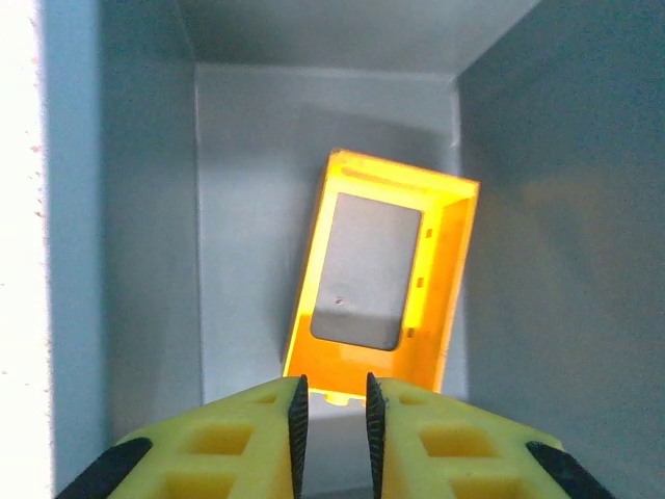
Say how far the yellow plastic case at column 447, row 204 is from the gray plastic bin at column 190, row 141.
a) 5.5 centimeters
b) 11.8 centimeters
b
